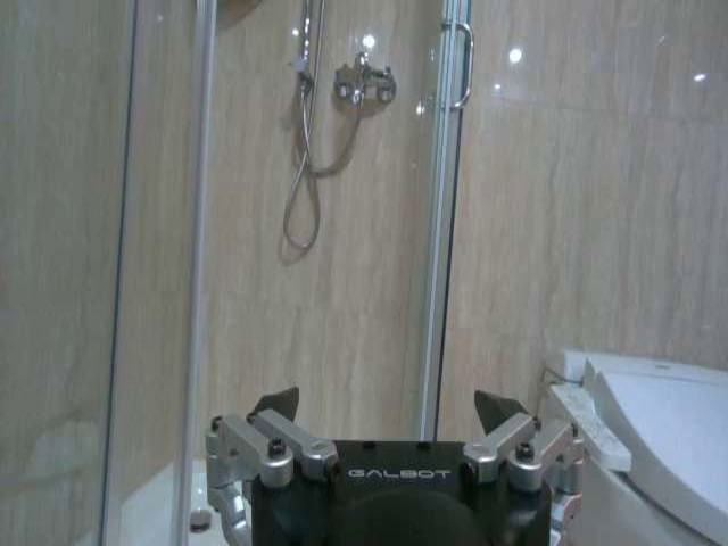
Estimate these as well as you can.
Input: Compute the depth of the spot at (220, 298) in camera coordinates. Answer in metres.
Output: 1.237 m
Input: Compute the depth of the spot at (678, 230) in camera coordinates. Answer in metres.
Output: 1.209 m
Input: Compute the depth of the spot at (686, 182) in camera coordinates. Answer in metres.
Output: 1.211 m
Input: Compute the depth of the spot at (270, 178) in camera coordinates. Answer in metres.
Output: 1.242 m
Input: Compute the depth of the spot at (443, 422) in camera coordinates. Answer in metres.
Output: 1.220 m
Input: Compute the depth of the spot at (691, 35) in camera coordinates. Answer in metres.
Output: 1.214 m
